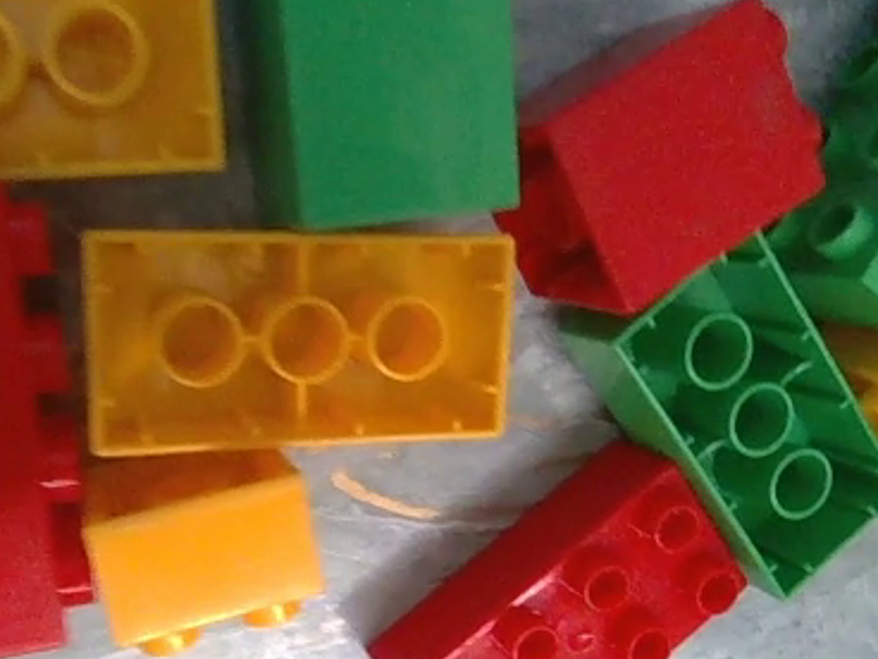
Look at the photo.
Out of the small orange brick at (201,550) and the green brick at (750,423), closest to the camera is the small orange brick.
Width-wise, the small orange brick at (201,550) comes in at 3.2 cm.
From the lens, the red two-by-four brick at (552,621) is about 16.5 cm away.
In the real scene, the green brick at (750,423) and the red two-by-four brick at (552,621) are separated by 5.1 cm, point to point.
